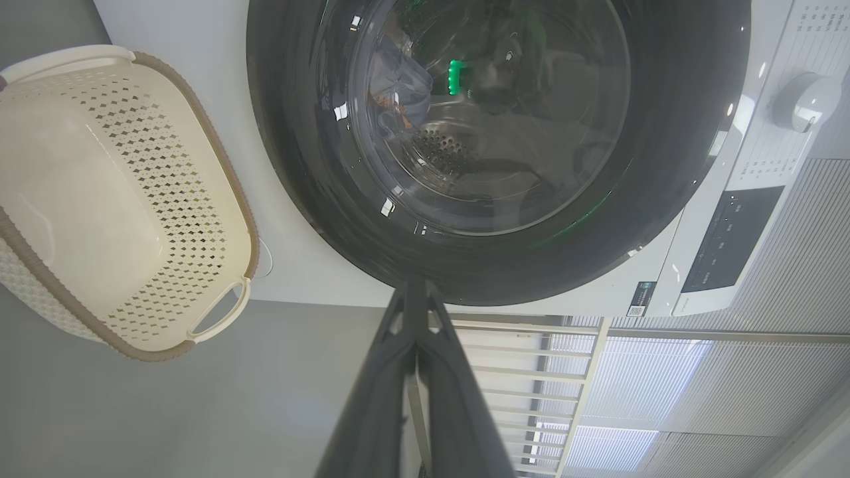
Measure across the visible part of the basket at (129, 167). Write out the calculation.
Actual size ≈ 29.0 cm
Opposite edges: (129, 52), (129, 356)
Size in pixels = 356 − 52 = 304 px
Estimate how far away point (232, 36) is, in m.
0.334
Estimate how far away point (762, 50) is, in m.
0.268
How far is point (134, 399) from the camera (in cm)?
39.9
